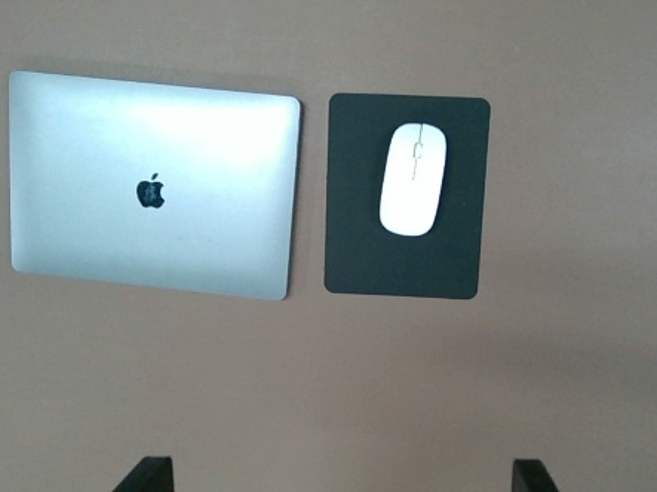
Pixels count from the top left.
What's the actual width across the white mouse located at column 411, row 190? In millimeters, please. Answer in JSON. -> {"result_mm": 59}
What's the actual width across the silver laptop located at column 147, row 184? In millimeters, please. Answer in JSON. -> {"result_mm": 211}
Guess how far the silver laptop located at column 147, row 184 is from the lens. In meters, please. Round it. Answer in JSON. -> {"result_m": 0.60}
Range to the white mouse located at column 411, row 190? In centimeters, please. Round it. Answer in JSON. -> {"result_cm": 58}
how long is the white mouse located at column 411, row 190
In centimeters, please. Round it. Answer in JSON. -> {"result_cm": 11}
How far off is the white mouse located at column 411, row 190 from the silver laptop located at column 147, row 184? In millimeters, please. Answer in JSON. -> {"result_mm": 277}
